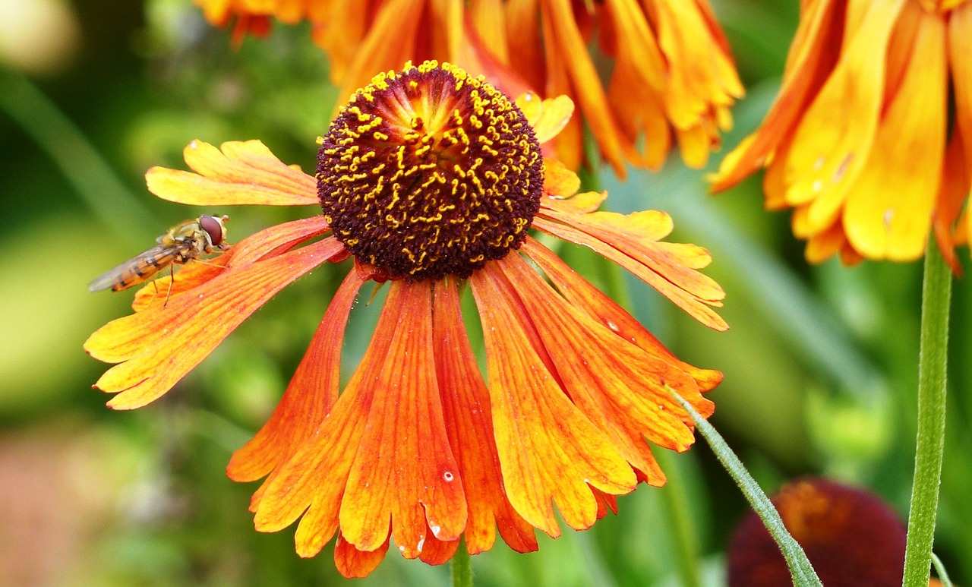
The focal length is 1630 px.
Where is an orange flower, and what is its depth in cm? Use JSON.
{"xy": [421, 364], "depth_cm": 11.8}
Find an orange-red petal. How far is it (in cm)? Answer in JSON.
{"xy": [377, 449], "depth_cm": 11.4}
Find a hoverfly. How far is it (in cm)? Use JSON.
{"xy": [167, 253], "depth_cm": 13.2}
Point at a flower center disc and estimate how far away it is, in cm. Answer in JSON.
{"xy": [430, 174], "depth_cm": 12.0}
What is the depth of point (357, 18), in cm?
16.2
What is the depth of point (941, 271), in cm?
11.8
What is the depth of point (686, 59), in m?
0.156
